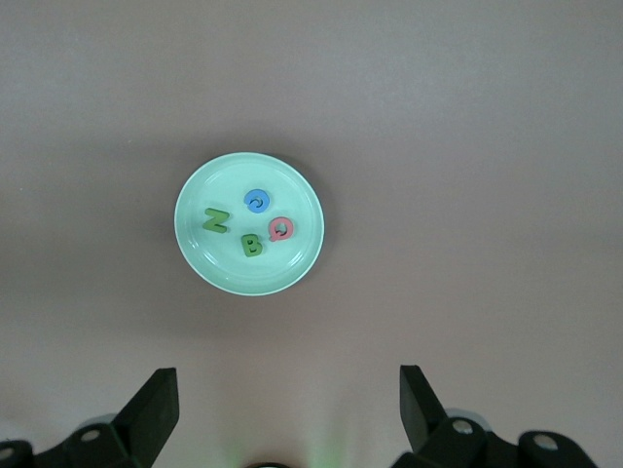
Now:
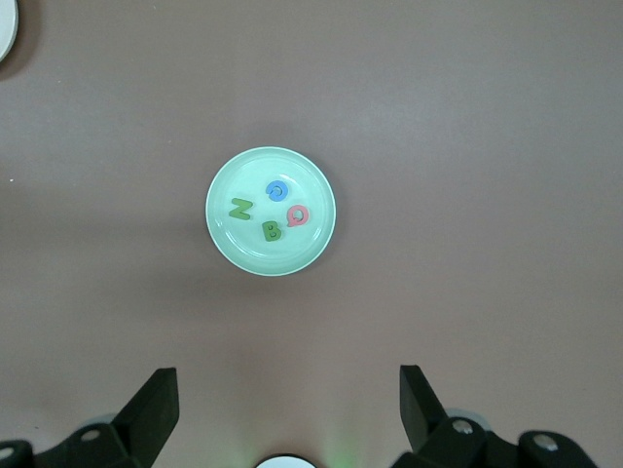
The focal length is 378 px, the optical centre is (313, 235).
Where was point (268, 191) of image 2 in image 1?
[246, 201]
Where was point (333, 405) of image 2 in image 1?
[319, 418]
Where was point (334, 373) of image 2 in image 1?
[320, 389]
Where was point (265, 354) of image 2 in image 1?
[247, 370]
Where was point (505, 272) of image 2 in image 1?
[510, 291]
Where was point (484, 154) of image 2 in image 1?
[498, 162]
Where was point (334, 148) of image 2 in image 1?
[323, 152]
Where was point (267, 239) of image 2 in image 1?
[246, 254]
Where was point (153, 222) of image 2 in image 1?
[116, 233]
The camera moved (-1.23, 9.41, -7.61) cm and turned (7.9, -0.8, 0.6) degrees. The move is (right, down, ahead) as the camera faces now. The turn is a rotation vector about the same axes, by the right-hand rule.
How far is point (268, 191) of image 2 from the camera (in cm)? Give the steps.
In image 1: (246, 201)
Lens distortion: small
Without the rotation = (246, 201) rotated by (-7.9, 0.8, -0.6) degrees = (252, 254)
Disparity in y = 254 − 191 = 63 px
Pixels from centre = 254 − 235 = 19 px
Depth = (focal length × move down − pixels from centre × move ahead) ÷ disparity = (378 × 9.41 − 19 × (-7.61)) ÷ 63 = (3556.98 − (-144.59)) ÷ 63 = 3701.57 ÷ 63 = 58.8 cm
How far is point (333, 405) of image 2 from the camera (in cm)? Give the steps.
In image 1: (319, 418)
Lens distortion: small
Without the rotation = (319, 418) rotated by (-7.9, 0.8, -0.6) degrees = (327, 487)
Disparity in y = 487 − 405 = 82 px
Pixels from centre = 487 − 235 = 252 px
Depth = (focal length × move down − pixels from centre × move ahead) ÷ disparity = (378 × 9.41 − 252 × (-7.61)) ÷ 82 = (3556.98 − (-1917.72)) ÷ 82 = 5474.7 ÷ 82 = 66.8 cm
